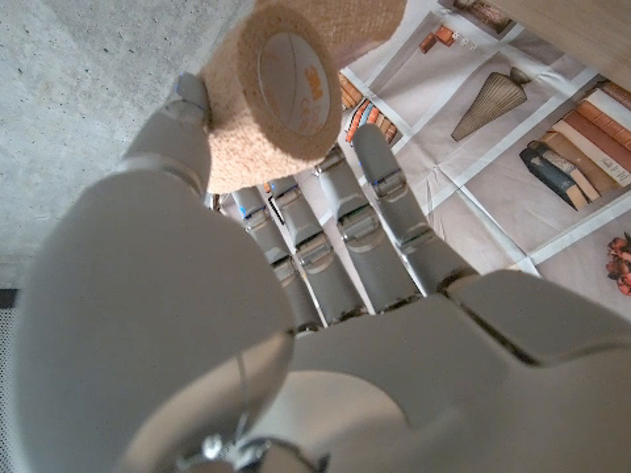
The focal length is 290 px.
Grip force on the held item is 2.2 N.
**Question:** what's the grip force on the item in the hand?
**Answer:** The grip force is 2.2 N.

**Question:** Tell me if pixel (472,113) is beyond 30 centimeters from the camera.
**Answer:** Yes

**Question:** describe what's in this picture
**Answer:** A grey robotic hand holds a tan roll of 3M wrap above a surface printed with shelves of books and ornaments, next to a concrete-looking grey area.

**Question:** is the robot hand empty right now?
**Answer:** No, it's holding something.

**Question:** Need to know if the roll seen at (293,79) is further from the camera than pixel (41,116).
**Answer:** No

